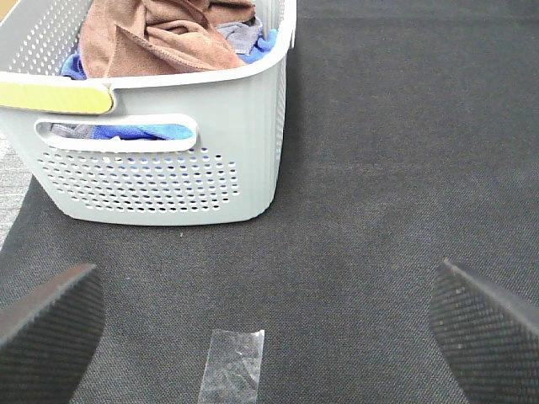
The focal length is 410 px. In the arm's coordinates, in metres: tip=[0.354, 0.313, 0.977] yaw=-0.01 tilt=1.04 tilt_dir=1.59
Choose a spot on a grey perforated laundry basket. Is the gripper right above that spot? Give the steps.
Grey perforated laundry basket: at (169, 177)
Spot straight below the gripper: below the picture
Error right in the picture ~ -0.086 m
Error up in the picture ~ 0.173 m
Picture right, in the arm's axes = (cos(yaw), sin(yaw)) = (cos(-0.01), sin(-0.01)) = (1.000, -0.010)
Picture up, in the arm's axes = (-sin(yaw), cos(yaw)) = (0.010, 1.000)
Move = error right * picture right + error up * picture up = -0.086 * (1.000, -0.010) + 0.173 * (0.010, 1.000) = (-0.084, 0.174) m
New position = tip + move = (0.354, 0.313) + (-0.084, 0.174) = (0.270, 0.487) m
Distance to move = sqrt((-0.084)**2 + 0.174**2) = 0.193 m
Lined up (within 0.02 m)? 0.193 >= 0.02, so no
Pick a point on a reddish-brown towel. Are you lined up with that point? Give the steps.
Reddish-brown towel: at (161, 38)
Spot straight below the gripper: below the picture
Error right in the picture ~ -0.125 m
Error up in the picture ~ 0.382 m
Picture right, in the arm's axes = (cos(yaw), sin(yaw)) = (cos(-0.01), sin(-0.01)) = (1.000, -0.010)
Picture up, in the arm's axes = (-sin(yaw), cos(yaw)) = (0.010, 1.000)
Move = error right * picture right + error up * picture up = -0.125 * (1.000, -0.010) + 0.382 * (0.010, 1.000) = (-0.121, 0.383) m
New position = tip + move = (0.354, 0.313) + (-0.121, 0.383) = (0.233, 0.696) m
Distance to move = sqrt((-0.121)**2 + 0.383**2) = 0.402 m
Lined up (within 0.02 m)? 0.402 >= 0.02, so no
